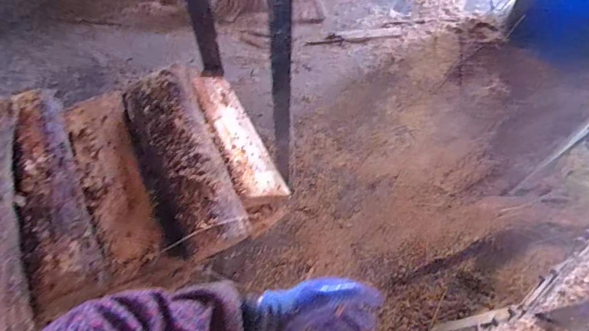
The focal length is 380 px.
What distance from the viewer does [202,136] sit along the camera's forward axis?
37.77 inches

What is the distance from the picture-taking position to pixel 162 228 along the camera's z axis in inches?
33.93

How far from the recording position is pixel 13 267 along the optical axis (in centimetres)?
73.2

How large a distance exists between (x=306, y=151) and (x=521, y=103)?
3.228ft

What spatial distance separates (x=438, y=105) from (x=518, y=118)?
34.3 centimetres

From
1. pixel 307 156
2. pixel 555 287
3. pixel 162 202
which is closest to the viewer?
pixel 555 287

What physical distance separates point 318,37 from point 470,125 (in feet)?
2.67

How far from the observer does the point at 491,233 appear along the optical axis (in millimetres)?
1475

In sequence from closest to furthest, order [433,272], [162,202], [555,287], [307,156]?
[555,287]
[162,202]
[433,272]
[307,156]

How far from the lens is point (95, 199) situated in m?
0.89

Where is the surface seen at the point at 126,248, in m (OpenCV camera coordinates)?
(-0.368, 0.182, 0.838)

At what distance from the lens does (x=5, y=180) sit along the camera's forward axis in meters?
0.80

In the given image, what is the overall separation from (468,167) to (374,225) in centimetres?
47.8

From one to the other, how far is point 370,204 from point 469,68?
84.4 centimetres

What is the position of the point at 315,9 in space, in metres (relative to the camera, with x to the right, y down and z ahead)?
(0.104, -0.759, 1.859)

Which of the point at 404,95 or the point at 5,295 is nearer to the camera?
the point at 5,295

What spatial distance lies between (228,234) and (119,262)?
0.776ft

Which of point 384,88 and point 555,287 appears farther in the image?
point 384,88

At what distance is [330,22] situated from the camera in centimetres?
189.6

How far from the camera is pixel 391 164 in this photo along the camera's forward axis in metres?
1.58

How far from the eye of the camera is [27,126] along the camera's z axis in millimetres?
867

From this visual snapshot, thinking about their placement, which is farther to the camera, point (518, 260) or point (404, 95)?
point (404, 95)

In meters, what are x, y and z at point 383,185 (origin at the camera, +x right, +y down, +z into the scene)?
(0.357, 0.079, 1.543)
